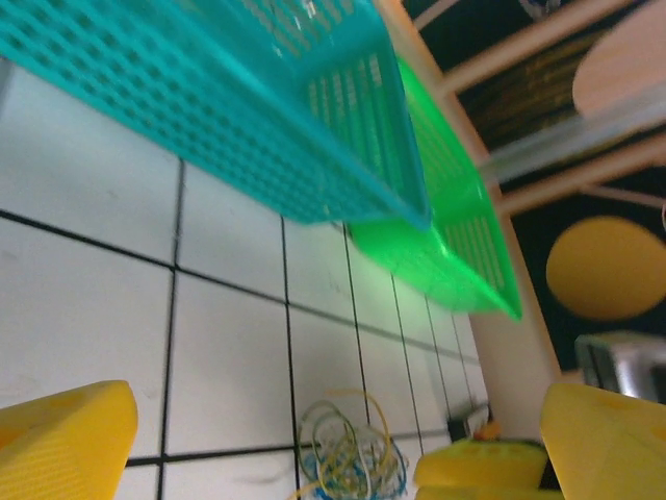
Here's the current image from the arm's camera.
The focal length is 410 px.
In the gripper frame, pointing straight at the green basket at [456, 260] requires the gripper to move down.
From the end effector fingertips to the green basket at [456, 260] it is 0.320 metres.
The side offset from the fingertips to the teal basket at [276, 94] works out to 0.026 metres left.
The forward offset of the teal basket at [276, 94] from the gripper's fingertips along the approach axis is 0.125 metres.
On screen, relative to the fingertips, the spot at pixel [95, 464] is lower.
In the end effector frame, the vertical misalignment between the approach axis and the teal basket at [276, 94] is 0.054 metres up.
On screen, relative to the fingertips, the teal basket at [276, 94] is higher.
